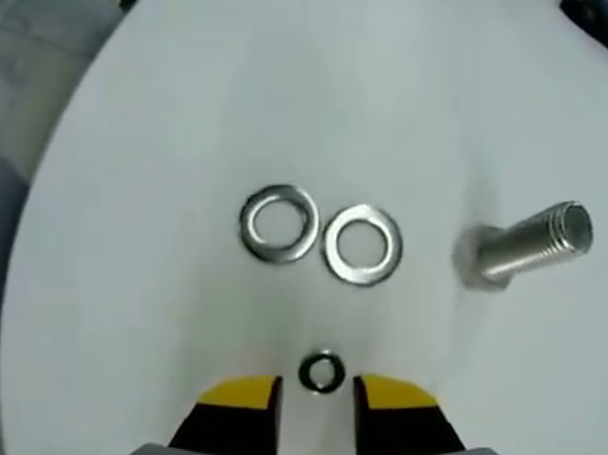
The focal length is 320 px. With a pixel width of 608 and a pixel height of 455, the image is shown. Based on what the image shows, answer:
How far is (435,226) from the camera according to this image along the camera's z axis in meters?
0.139

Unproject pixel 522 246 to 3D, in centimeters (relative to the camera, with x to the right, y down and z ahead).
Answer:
(7.7, 0.6, 9.3)

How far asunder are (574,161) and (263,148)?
195mm

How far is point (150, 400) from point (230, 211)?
0.096 meters

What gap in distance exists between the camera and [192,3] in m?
0.185

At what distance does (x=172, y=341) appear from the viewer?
12.5 centimetres

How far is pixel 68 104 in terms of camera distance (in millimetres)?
164

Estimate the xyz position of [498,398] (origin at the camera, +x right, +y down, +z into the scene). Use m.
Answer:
(0.093, 0.081, 0.116)

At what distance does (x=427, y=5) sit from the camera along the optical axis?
185mm

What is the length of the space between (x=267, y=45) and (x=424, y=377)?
19.5 cm

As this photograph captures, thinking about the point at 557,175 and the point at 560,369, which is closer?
the point at 560,369

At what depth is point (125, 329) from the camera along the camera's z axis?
12.6 cm

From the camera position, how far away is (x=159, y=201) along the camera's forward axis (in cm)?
14.3

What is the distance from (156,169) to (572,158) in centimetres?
25.0

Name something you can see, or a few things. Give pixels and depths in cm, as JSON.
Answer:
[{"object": "small washer", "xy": [308, 372], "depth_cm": 12.2}]

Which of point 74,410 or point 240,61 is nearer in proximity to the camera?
point 74,410

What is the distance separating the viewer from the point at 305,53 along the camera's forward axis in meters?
0.167

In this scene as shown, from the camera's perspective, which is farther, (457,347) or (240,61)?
(240,61)
